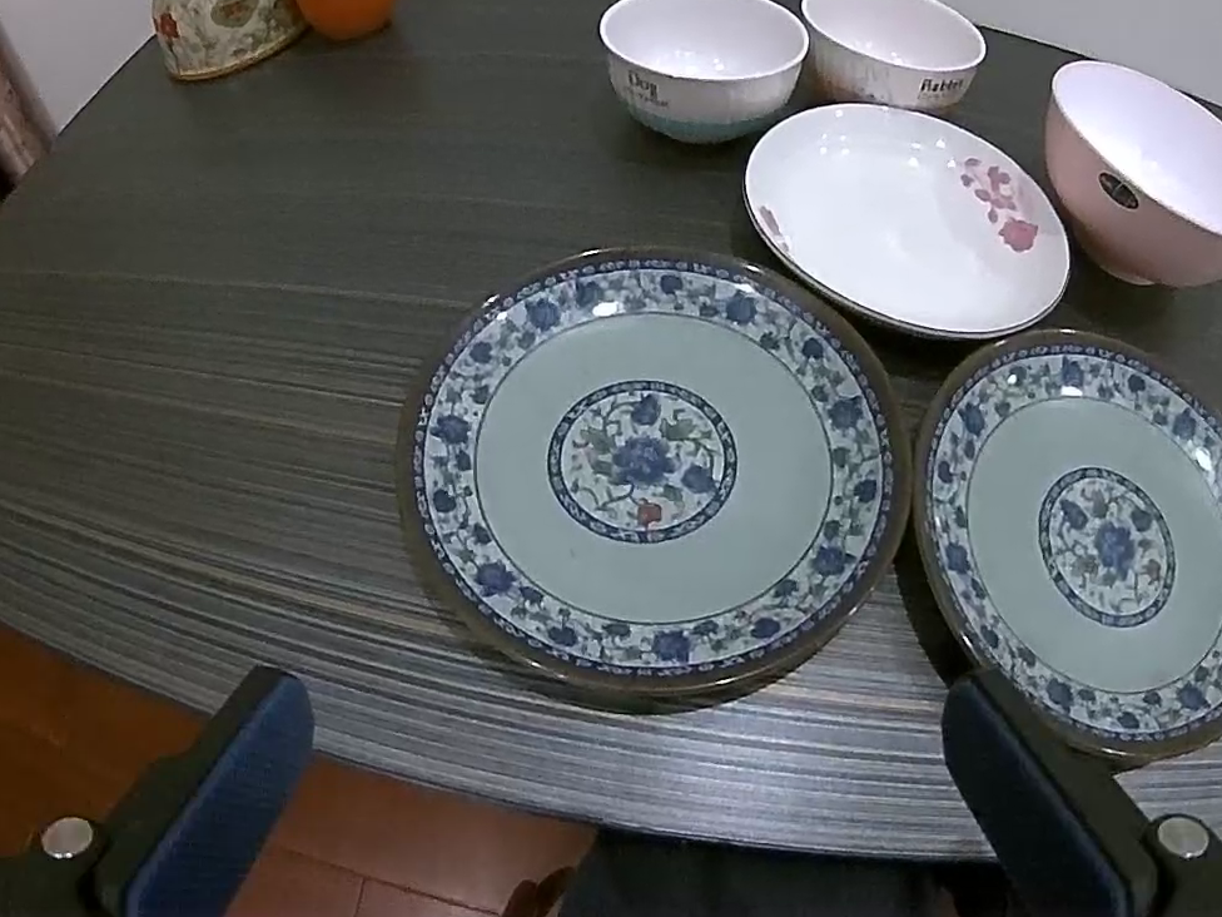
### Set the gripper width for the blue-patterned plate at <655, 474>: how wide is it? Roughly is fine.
Close to 7 inches.

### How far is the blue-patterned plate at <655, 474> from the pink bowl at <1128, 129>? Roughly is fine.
I'd say 14 inches.

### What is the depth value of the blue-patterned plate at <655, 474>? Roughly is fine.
It's roughly 12 inches from the lens.

